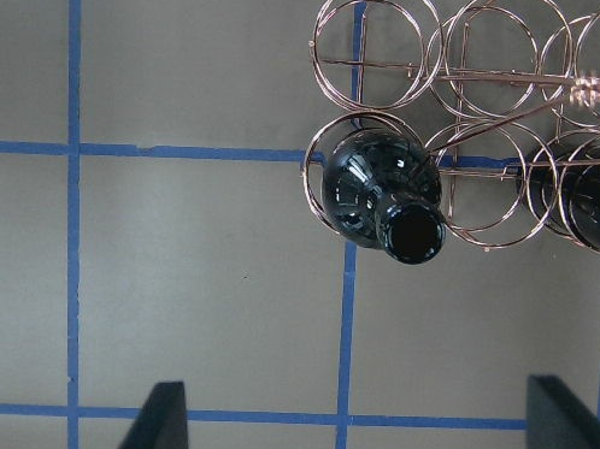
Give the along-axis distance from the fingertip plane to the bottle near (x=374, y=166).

16.7 centimetres.

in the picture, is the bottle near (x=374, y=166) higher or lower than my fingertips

Higher.

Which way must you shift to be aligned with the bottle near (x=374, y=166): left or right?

Right.

